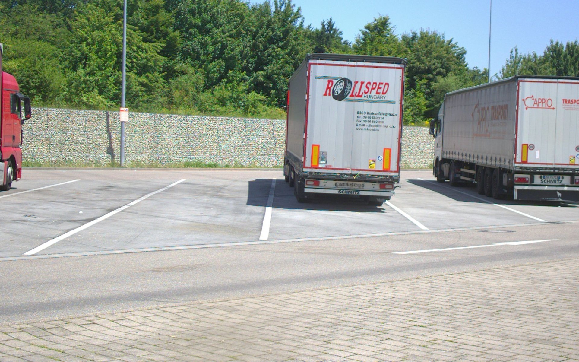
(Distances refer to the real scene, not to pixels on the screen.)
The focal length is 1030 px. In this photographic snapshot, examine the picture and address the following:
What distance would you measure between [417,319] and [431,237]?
1156 cm

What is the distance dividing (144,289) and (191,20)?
4660 cm

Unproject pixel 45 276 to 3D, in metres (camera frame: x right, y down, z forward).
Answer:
(-3.00, 1.22, 12.78)

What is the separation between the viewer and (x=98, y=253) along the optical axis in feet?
53.0

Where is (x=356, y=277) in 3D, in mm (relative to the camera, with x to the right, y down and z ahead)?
(851, 1235, 12757)

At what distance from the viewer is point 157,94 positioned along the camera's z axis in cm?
5329

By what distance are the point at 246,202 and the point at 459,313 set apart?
1914 centimetres

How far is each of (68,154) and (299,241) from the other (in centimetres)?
2926

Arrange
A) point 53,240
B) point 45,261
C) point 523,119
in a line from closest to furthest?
point 45,261 → point 53,240 → point 523,119

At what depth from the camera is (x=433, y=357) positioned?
24.5 ft

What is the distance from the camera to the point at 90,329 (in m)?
8.09

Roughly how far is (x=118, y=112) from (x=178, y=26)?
9618mm

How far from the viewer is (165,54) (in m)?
53.4

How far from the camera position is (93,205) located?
82.1ft

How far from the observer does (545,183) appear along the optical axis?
32.1m

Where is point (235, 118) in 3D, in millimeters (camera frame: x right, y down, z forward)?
(-2722, -3062, 53714)

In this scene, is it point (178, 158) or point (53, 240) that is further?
point (178, 158)

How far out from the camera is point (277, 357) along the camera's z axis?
728 centimetres

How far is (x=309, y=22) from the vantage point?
6376 cm

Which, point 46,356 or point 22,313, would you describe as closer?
point 46,356

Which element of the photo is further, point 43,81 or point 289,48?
point 289,48

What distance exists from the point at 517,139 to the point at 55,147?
2195 centimetres

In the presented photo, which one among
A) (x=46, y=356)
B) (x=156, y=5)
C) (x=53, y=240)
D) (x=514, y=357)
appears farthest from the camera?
(x=156, y=5)
